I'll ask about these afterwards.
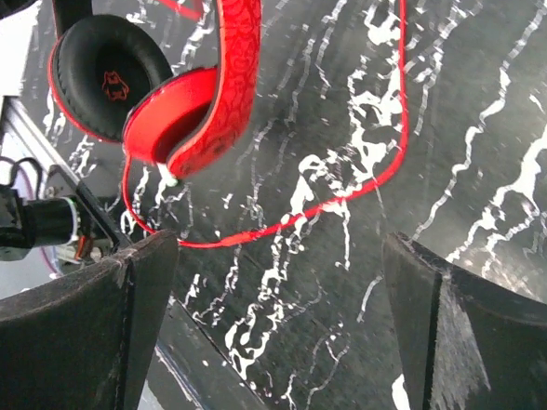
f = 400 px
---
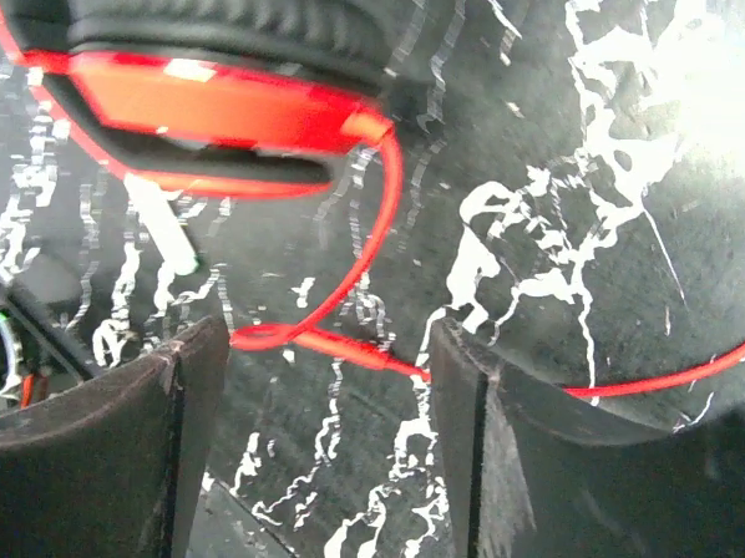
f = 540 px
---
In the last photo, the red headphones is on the left.
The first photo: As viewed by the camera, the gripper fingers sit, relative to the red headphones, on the right.
